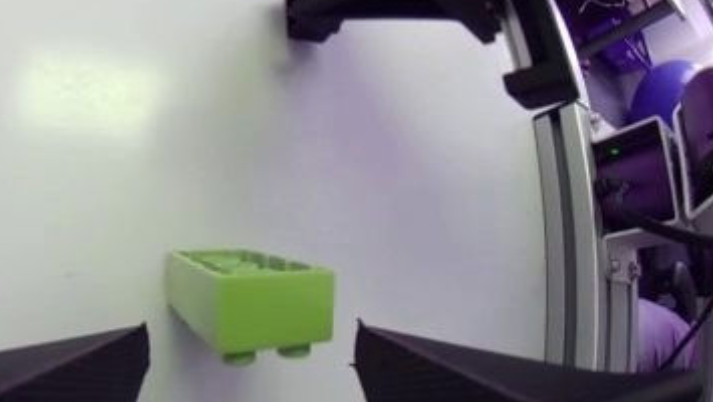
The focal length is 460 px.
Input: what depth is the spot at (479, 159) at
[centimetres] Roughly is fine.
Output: 26 centimetres.
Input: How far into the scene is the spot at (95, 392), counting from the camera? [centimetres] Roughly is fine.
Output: 7 centimetres.
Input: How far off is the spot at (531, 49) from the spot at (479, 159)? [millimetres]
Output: 145 millimetres.
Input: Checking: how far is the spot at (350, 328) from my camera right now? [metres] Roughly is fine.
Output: 0.19 metres.
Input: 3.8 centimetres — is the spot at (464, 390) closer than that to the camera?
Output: No.
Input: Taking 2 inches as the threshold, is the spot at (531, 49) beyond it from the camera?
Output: Yes.
